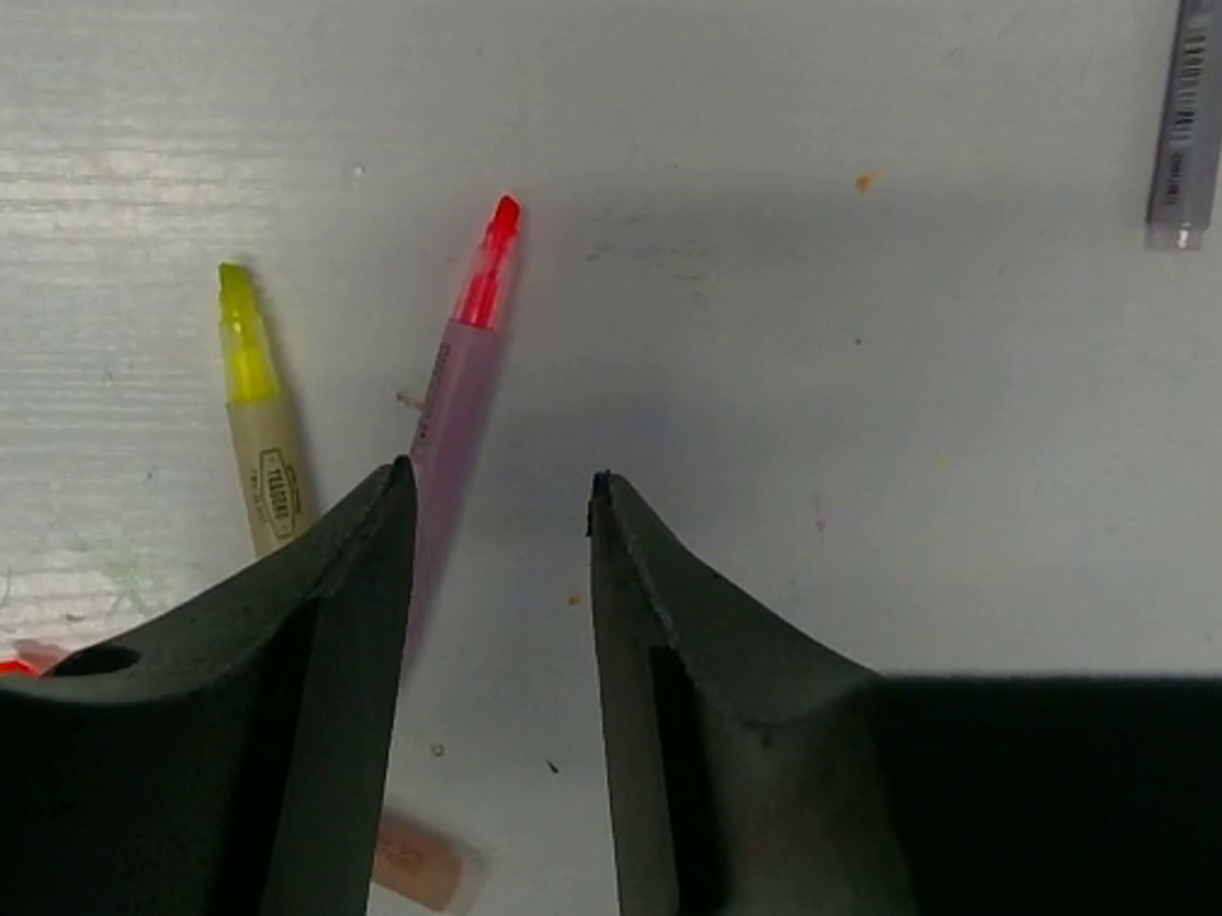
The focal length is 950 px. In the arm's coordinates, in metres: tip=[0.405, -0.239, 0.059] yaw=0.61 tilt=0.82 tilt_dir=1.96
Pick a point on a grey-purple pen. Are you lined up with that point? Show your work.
Grey-purple pen: at (450, 431)
Where the gripper would land if it went straight down: (462, 445)
Offset right in the picture ≈ -0.002 m
Offset up in the picture ≈ 0.003 m
Picture right, in the arm's axes = (cos(yaw), sin(yaw)) = (cos(0.61), sin(0.61)) = (0.820, 0.573)
Picture up, in the arm's axes = (-sin(yaw), cos(yaw)) = (-0.573, 0.820)
Move = offset right · picture right + offset up · picture up = -0.002 · (0.820, 0.573) + 0.003 · (-0.573, 0.820) = (-0.003, 0.001) m
Target = tip + move = (0.405, -0.239) + (-0.003, 0.001) = (0.402, -0.238) m
Distance to move = √((-0.003)² + 0.001²) = 0.003 m
Lined up (within 0.02 m)? 0.003 < 0.02, so yes
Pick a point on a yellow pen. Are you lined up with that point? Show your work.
Yellow pen: at (261, 409)
Where the gripper would land if it went straight down: (462, 445)
Offset right in the picture ≈ -0.039 m
Offset up in the picture ≈ 0.008 m
Picture right, in the arm's axes = (cos(yaw), sin(yaw)) = (cos(0.61), sin(0.61)) = (0.820, 0.573)
Picture up, in the arm's axes = (-sin(yaw), cos(yaw)) = (-0.573, 0.820)
Move = offset right · picture right + offset up · picture up = -0.039 · (0.820, 0.573) + 0.008 · (-0.573, 0.820) = (-0.037, -0.016) m
Target = tip + move = (0.405, -0.239) + (-0.037, -0.016) = (0.368, -0.255) m
Distance to move = √((-0.037)² + (-0.016)²) = 0.040 m
Lined up (within 0.02 m)? 0.040 ≥ 0.02, so no
